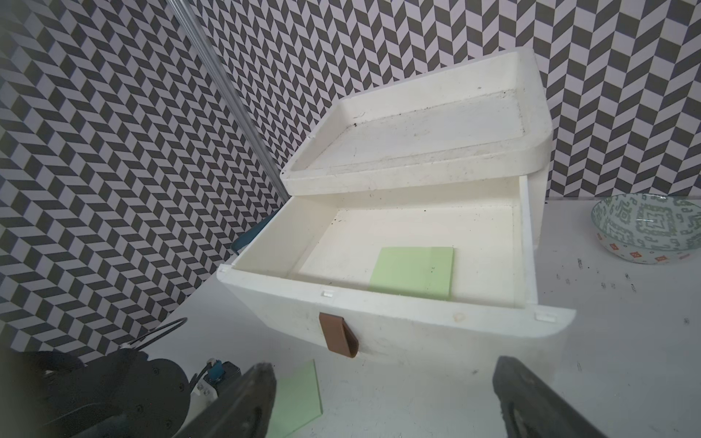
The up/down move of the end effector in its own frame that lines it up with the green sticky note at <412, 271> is 0.05 m down.
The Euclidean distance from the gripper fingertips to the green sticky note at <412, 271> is 0.15 m.
